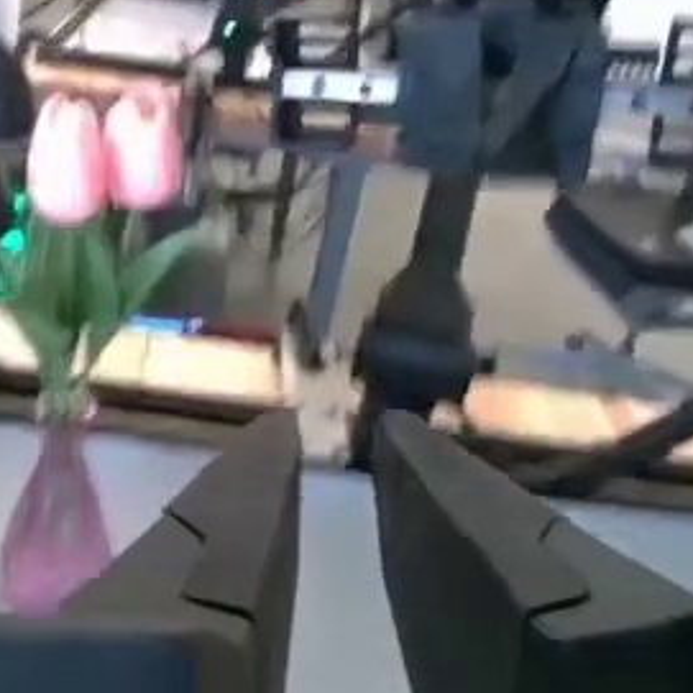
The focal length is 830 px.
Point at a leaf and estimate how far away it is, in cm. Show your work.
Position in the image: (147, 272)
Edges: (122, 302), (181, 231)
Apparent span = √((181 - 122)² + (302 - 231)²) = 92 px
True span ≈ 4.3 cm
Distance from the camera = focal length × true span / apparent span = 830 × 4.3 / 92 = 38.8 cm
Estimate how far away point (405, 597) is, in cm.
8.9
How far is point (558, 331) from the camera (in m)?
2.810
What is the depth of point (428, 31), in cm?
29.2
